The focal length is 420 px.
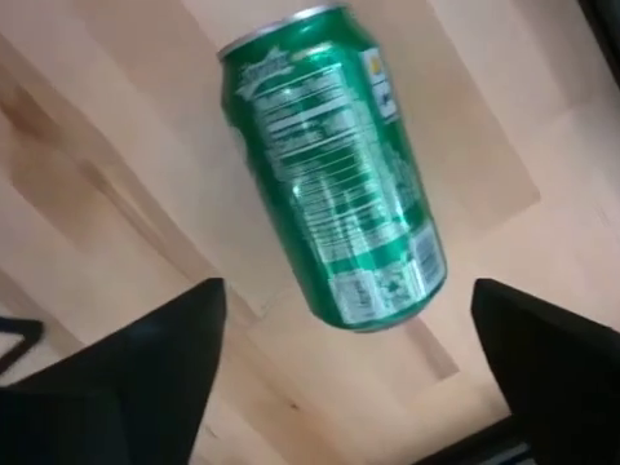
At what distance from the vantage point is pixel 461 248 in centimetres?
22.0

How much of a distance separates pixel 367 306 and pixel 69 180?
6.63 inches

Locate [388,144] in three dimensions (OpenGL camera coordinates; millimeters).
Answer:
(28, 32, -149)

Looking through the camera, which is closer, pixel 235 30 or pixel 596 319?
pixel 235 30

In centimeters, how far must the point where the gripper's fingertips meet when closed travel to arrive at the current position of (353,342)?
14.4

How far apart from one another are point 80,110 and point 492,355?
21.1 centimetres

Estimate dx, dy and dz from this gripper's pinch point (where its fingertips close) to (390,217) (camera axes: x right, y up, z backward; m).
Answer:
(0.016, 0.023, -0.043)

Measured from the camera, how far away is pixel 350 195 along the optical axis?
149 millimetres

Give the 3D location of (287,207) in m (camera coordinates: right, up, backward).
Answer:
(-0.008, 0.009, -0.158)

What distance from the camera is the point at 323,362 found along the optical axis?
0.250m

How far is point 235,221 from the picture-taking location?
223 millimetres

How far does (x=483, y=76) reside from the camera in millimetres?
191

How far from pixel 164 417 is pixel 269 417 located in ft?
0.691

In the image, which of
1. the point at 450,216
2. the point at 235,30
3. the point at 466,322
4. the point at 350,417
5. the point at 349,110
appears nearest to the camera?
the point at 349,110

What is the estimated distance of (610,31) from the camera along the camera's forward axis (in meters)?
0.175

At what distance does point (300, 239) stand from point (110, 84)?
125 millimetres

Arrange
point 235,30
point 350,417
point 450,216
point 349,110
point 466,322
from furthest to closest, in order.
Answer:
point 350,417 → point 466,322 → point 450,216 → point 235,30 → point 349,110

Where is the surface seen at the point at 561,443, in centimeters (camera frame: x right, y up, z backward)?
(4.5, -3.8, -7.4)

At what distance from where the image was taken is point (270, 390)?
25.9cm

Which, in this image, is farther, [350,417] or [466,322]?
[350,417]

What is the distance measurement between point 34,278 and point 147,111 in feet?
0.397

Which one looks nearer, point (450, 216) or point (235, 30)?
point (235, 30)

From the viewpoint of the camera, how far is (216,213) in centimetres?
22.2

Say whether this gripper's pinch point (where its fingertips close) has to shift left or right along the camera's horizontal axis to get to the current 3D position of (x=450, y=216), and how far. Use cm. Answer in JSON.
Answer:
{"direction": "right", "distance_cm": 5.9}

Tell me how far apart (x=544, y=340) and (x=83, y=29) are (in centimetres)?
22.2

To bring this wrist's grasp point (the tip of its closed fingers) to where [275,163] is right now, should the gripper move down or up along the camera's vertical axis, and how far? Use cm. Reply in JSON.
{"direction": "up", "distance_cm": 4.2}

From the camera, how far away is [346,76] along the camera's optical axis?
0.139m
